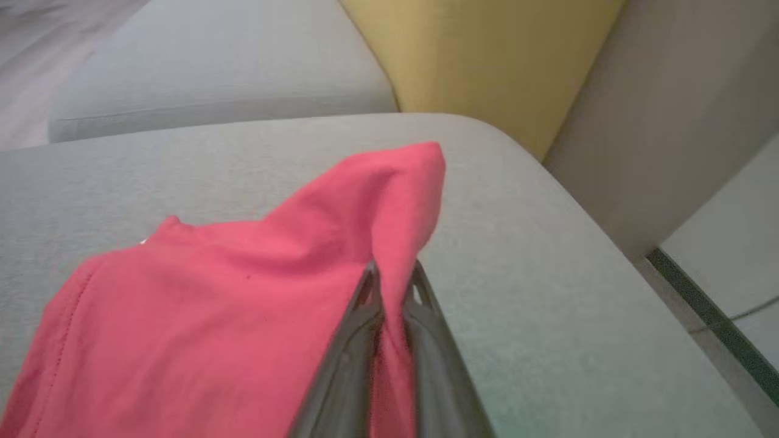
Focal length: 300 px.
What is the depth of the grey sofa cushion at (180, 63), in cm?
52.7
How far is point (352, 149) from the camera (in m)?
0.32
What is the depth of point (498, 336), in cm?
19.4
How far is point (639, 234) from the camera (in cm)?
65.9
